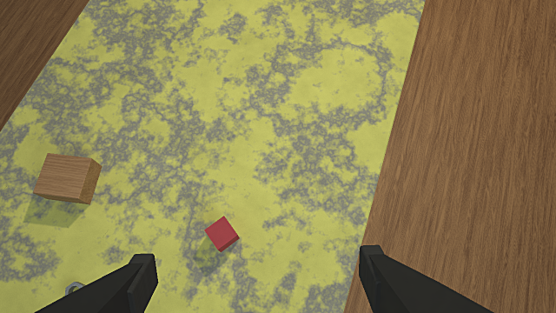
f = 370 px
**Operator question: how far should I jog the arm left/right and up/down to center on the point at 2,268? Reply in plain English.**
Slide 318 mm left and 159 mm down.

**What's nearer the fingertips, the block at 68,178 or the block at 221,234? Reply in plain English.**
Looks like the block at 221,234.

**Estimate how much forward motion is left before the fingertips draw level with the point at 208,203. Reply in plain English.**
Estimated 291 mm.

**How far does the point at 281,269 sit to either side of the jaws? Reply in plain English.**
16 mm right, more or less.

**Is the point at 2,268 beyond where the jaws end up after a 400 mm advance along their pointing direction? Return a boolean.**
false

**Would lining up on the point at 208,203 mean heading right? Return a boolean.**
false

